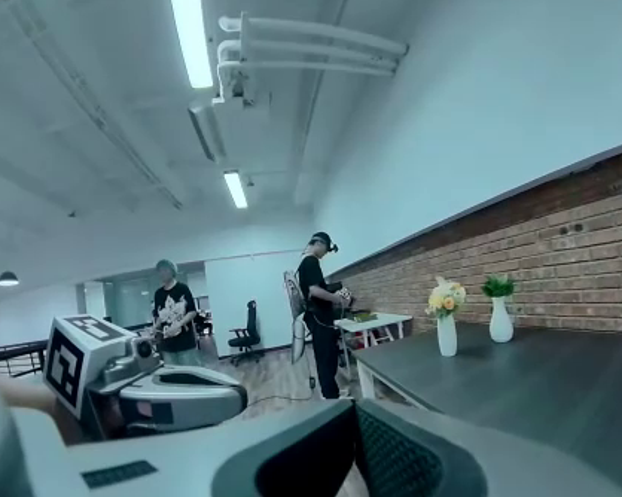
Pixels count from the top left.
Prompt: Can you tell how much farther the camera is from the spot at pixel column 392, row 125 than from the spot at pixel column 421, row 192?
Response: 0.29m

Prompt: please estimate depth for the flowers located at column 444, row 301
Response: 0.69m

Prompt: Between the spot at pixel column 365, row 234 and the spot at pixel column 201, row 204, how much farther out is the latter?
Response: 2.33m

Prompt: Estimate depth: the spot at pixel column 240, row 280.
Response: 4.49m

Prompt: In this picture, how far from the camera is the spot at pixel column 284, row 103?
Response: 2.46m

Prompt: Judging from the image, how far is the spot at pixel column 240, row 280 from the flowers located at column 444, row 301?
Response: 4.26m

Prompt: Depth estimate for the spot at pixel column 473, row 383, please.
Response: 0.47m

